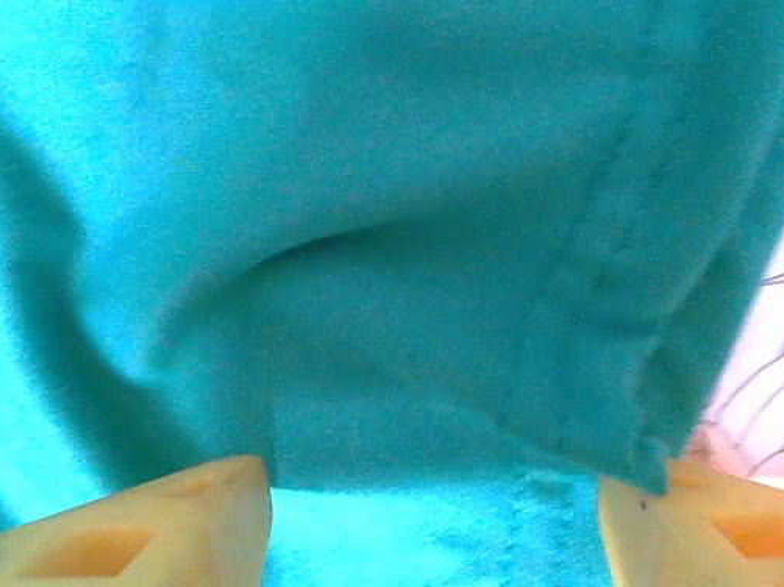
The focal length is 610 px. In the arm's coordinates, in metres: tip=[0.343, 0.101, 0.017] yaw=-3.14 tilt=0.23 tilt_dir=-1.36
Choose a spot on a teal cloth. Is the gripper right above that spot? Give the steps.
Teal cloth: pixel (386, 186)
Where the gripper would land: (435, 477)
Offset right in the picture ~ -0.006 m
Offset up in the picture ~ 0.045 m
Picture right, in the arm's axes = (cos(yaw), sin(yaw)) = (cos(-3.14), sin(-3.14)) = (-1.000, -0.002)
Picture up, in the arm's axes = (-sin(yaw), cos(yaw)) = (0.002, -1.000)
Move = offset right * picture right + offset up * picture up = -0.006 * (-1.000, -0.002) + 0.045 * (0.002, -1.000) = (0.006, -0.045) m
Target = tip + move = (0.343, 0.101) + (0.006, -0.045) = (0.349, 0.056) m
Length of the move = sqrt(0.006**2 + (-0.045)**2) = 0.045 m
Lined up (within 0.02 m)? 0.045 >= 0.02, so no
